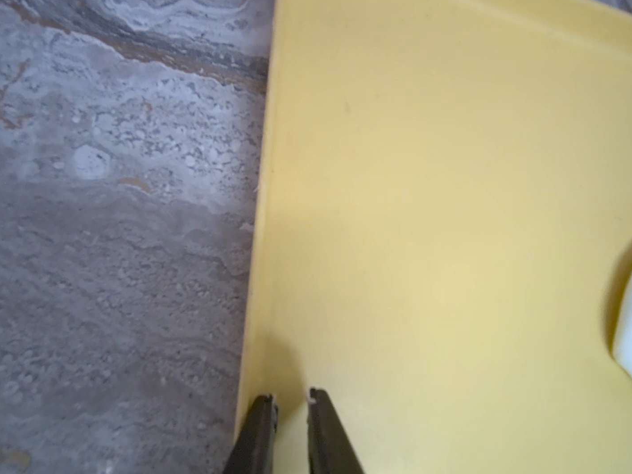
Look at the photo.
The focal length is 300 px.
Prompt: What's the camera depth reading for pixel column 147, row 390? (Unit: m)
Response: 0.090

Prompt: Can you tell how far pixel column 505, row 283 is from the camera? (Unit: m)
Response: 0.126

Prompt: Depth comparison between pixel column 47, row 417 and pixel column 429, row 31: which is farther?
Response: pixel column 429, row 31

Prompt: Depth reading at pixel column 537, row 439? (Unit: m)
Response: 0.124

